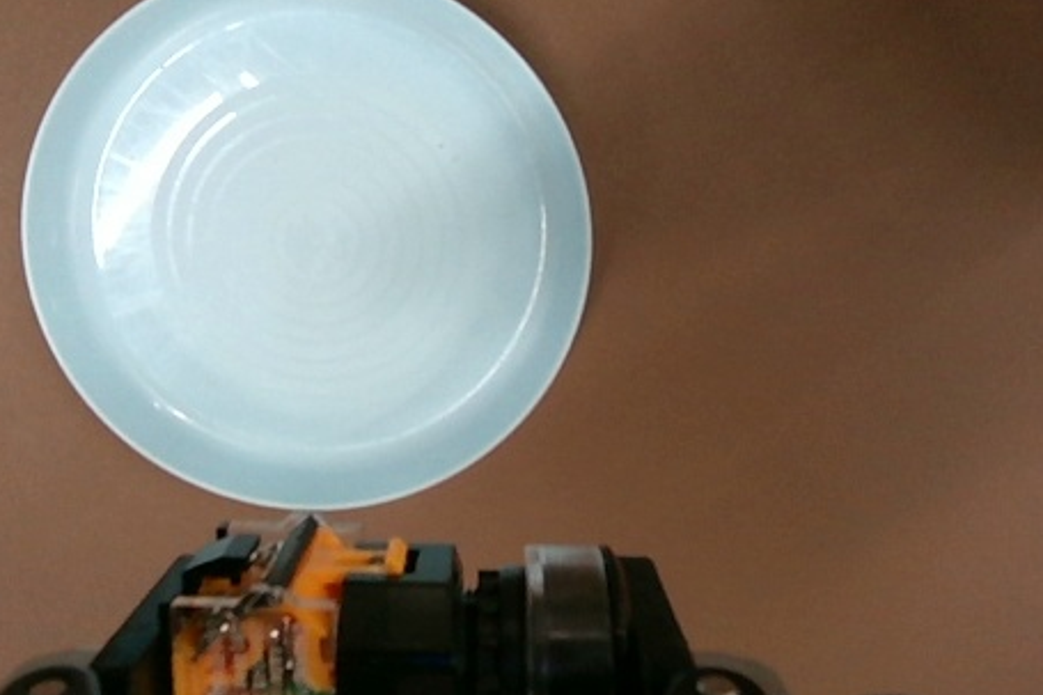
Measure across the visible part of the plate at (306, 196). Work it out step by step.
Physical size ~ 18.8 cm
Opposite edges: (24, 232), (590, 232)
Size in the image = 590 - 24 = 566 px
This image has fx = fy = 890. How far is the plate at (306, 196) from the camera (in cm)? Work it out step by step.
Depth = focal length * physical size / size in the image = 890 * 18.8 / 566 = 29.6 cm
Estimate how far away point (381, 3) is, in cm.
28.3
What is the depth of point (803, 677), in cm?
37.3
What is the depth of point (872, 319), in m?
0.333
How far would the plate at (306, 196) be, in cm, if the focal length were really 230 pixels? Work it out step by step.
Depth = focal length * physical size / size in the image = 230 * 18.8 / 566 = 7.6 cm
